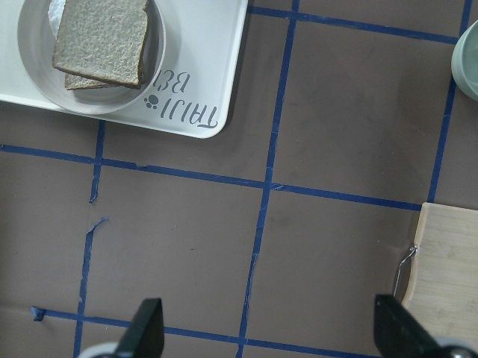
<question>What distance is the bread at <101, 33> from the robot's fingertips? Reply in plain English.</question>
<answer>Around 41.2 centimeters to the bread at <101, 33>.</answer>
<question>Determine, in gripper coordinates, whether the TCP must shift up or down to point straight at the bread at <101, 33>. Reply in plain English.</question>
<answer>Move the gripper up.</answer>
